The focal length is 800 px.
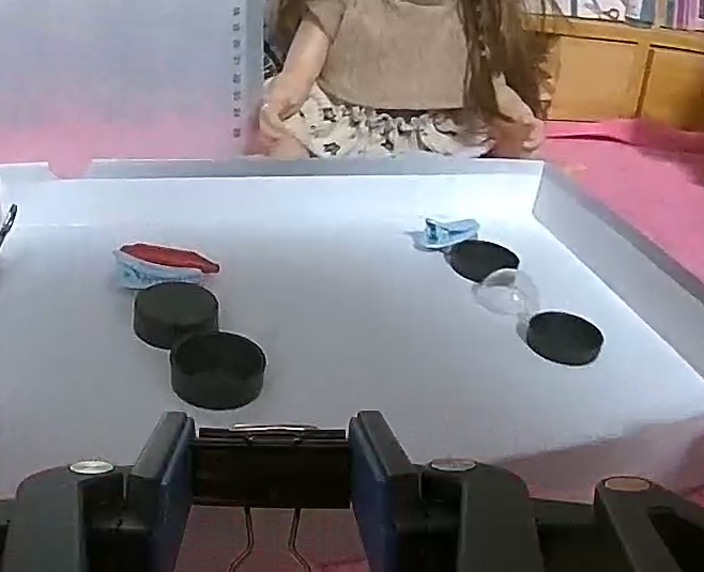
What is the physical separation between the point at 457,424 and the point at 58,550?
22.1cm

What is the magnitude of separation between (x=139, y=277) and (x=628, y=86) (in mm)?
466

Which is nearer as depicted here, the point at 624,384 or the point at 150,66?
the point at 624,384

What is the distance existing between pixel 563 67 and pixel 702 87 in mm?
146

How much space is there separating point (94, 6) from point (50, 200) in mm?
133

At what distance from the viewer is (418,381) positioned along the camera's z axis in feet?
1.002

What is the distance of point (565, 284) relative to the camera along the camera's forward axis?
39.0cm

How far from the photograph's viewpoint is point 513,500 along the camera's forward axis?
94 mm

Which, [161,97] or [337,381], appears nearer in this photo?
[337,381]

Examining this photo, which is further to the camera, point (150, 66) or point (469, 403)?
point (150, 66)

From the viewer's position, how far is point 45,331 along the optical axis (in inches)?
11.52

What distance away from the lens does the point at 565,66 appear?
59.7 cm

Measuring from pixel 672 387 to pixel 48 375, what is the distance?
9.83 inches

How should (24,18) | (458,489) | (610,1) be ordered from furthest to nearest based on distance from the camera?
(610,1)
(24,18)
(458,489)

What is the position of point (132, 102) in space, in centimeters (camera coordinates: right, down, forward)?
(-12.7, -10.6, 44.2)

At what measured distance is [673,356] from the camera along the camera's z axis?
1.117ft

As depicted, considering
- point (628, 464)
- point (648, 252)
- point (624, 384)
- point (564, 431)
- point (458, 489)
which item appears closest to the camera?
point (458, 489)

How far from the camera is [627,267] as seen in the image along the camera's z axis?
14.98 inches

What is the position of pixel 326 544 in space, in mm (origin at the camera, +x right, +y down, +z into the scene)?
(-6, 74, 219)

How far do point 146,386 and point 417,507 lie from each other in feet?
0.630

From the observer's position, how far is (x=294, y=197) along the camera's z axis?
1.324 ft

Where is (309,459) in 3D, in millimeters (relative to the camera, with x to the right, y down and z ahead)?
(-7, 29, 132)

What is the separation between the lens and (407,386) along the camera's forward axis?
30.1 centimetres
